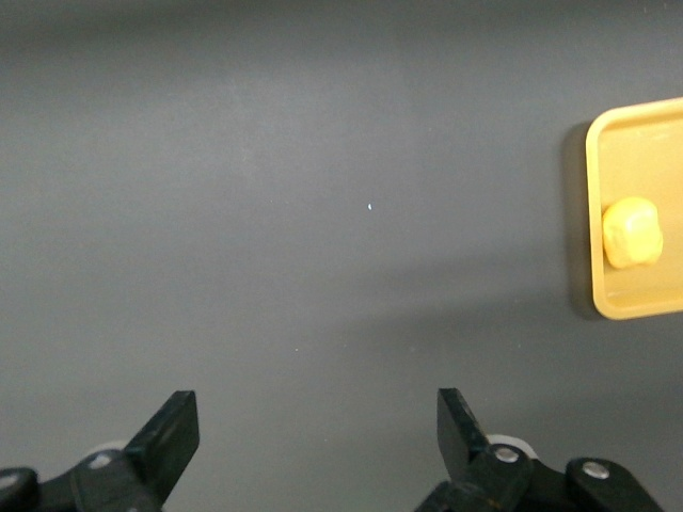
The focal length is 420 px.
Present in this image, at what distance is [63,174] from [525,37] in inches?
23.92

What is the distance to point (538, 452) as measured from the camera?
600 mm

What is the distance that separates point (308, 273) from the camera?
1.819ft

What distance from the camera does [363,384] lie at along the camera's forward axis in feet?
1.912

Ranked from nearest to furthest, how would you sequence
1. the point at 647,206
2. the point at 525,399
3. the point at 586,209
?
the point at 647,206 → the point at 586,209 → the point at 525,399

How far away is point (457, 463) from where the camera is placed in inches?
4.92

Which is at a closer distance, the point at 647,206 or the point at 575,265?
the point at 647,206

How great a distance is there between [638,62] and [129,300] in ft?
2.369

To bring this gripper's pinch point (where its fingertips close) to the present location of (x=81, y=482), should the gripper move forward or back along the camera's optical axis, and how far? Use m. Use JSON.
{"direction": "back", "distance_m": 0.067}

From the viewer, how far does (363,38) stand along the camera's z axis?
50.1cm

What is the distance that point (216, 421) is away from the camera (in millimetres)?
594

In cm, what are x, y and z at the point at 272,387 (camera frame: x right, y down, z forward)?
(-10.2, 18.0, 58.4)

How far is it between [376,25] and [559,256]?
1.240 ft

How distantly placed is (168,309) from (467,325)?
411mm

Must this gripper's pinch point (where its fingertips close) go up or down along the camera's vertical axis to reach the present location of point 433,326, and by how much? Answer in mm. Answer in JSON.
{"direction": "down", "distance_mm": 29}

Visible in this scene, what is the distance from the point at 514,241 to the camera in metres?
0.545

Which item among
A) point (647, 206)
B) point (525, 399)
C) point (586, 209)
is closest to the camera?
point (647, 206)

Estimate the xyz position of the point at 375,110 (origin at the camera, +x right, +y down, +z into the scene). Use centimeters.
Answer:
(3.8, -18.8, 51.6)

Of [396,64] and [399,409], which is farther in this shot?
[399,409]

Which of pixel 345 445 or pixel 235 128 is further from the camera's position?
pixel 345 445

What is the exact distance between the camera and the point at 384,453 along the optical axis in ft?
1.975

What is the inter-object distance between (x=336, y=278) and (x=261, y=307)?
0.109 metres

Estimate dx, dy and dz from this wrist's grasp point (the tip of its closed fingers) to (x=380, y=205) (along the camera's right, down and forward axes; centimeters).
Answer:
(5.7, -13.4, 37.3)

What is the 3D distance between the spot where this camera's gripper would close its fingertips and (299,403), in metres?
0.450

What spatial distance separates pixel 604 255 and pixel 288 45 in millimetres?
486

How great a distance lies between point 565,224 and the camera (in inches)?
21.29

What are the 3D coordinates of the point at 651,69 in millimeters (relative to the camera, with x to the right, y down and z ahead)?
(378, -235, 506)
